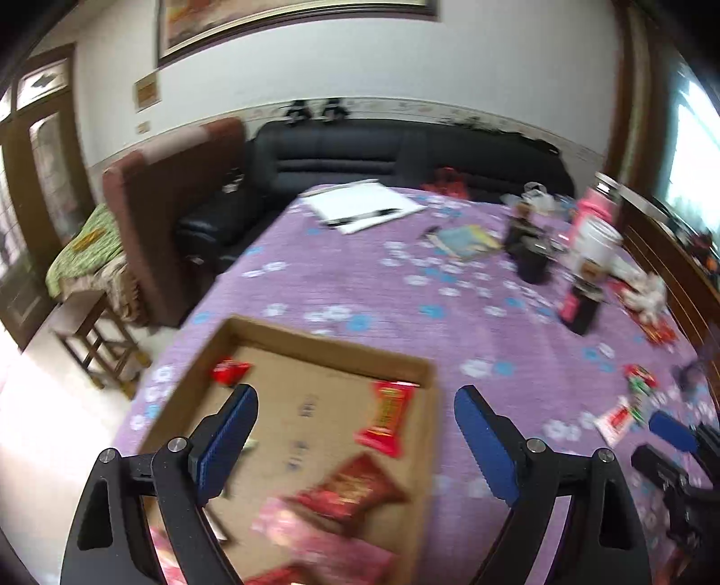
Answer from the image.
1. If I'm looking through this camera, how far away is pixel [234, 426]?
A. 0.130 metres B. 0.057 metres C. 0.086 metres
C
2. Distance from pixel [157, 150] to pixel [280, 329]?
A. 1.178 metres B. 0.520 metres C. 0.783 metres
A
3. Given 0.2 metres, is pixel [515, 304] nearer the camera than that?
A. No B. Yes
A
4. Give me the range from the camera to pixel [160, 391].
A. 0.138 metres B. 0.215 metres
B
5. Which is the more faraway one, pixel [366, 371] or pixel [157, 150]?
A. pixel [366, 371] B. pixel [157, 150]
B
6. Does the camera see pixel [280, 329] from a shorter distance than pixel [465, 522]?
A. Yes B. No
B
